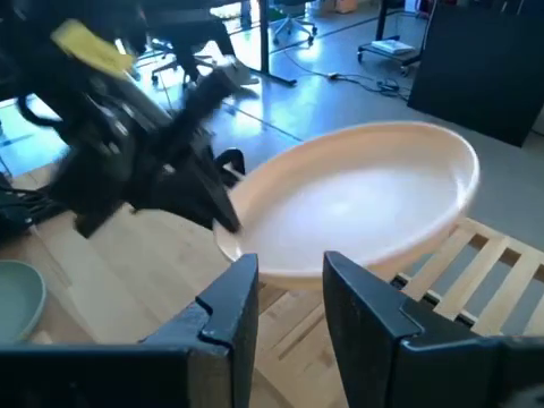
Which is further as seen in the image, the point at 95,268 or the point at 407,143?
the point at 95,268

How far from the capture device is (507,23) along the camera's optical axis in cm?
226.3

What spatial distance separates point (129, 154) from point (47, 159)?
8.583ft

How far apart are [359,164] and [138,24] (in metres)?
0.20

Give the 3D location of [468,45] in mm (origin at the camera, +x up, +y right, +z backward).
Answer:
(1041, 1290, -2460)

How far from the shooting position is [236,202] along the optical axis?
12.28 inches

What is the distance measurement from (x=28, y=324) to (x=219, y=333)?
1.698 ft

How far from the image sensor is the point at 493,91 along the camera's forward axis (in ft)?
8.05

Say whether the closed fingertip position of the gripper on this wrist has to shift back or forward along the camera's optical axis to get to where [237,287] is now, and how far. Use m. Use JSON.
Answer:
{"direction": "back", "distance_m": 0.030}

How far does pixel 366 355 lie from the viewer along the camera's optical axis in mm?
74

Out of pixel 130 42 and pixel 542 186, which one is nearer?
pixel 130 42

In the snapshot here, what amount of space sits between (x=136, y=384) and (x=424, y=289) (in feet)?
1.00

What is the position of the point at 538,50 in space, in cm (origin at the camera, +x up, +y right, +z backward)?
(90.0, 155.9, -220.3)

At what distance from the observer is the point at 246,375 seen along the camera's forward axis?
79 mm

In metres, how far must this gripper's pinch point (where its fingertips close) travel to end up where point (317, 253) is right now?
0.14

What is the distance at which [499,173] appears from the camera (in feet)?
7.37

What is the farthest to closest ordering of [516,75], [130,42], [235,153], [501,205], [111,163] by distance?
[516,75], [501,205], [235,153], [130,42], [111,163]

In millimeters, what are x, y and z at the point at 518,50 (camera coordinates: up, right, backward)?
(931, 1489, -2273)

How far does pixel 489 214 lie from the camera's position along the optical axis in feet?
6.44

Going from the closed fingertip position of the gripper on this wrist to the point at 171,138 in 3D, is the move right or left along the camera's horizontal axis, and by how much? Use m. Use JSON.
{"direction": "left", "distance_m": 0.075}

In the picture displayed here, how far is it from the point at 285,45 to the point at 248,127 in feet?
5.85

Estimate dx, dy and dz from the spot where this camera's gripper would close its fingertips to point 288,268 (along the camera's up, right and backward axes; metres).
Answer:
(-0.024, 0.005, -0.135)

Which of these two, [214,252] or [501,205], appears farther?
[501,205]

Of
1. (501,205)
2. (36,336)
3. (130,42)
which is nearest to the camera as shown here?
(130,42)

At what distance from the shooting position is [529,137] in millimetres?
2591

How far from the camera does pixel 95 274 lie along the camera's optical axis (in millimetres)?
529

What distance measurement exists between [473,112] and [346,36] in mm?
2218
